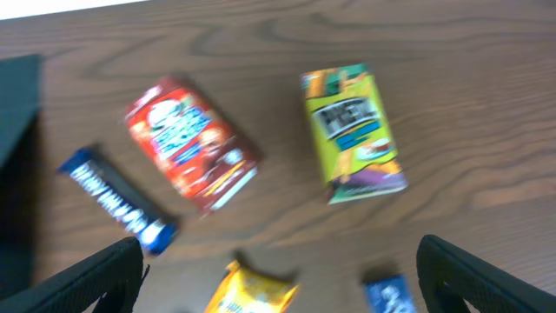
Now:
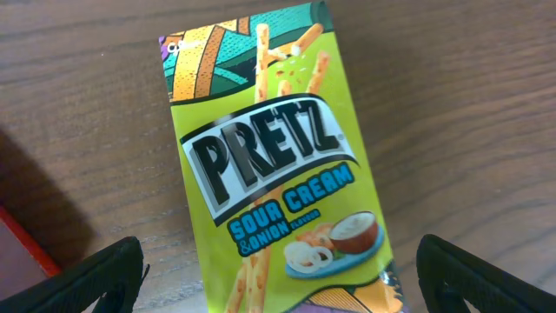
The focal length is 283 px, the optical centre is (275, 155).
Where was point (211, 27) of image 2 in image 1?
[323, 70]
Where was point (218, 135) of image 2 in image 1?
[329, 109]
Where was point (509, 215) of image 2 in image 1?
[444, 153]
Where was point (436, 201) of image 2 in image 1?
[413, 146]
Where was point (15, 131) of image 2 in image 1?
[226, 109]
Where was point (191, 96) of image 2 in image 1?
[316, 96]
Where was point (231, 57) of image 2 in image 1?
[332, 82]
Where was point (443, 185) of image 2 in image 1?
[416, 140]
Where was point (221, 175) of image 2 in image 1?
[330, 123]
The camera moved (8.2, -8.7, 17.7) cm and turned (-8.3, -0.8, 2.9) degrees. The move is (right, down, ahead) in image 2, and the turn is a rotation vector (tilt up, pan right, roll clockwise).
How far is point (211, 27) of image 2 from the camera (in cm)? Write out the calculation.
In image 1: (323, 70)
Lens distortion: small
With the camera's turn undone = (323, 70) rotated by (8.3, 0.8, -2.9) degrees = (324, 20)
Shift in x = 324 − 211 = 113 px
Pixels from centre = 324 − 275 = 49 px
Depth = (focal length × move right − pixels from centre × move ahead) ÷ shift = (283 × 8.2 − 49 × 17.7) ÷ 113 = (2320.6 − 867.3) ÷ 113 = 1453.3 ÷ 113 = 12.9 cm
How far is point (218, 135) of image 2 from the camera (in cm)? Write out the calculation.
In image 1: (329, 109)
Lens distortion: small
With the camera's turn undone = (329, 109) rotated by (8.3, 0.8, -2.9) degrees = (332, 62)
Shift in x = 332 − 218 = 114 px
Pixels from centre = 332 − 275 = 57 px
Depth = (focal length × move right − pixels from centre × move ahead) ÷ shift = (283 × 8.2 − 57 × 17.7) ÷ 114 = (2320.6 − 1008.9) ÷ 114 = 1311.7 ÷ 114 = 11.5 cm
